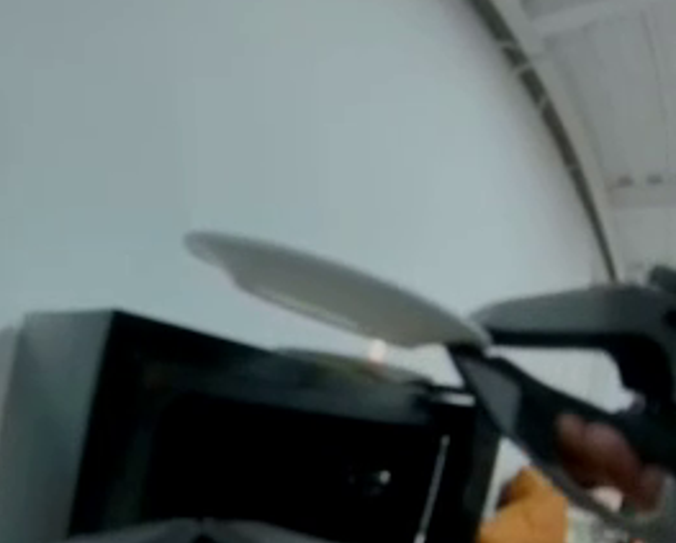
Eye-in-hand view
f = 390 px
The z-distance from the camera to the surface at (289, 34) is 78 cm.
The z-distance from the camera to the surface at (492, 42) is 178 cm.
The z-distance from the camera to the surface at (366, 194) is 91 cm.
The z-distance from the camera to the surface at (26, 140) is 39 cm.
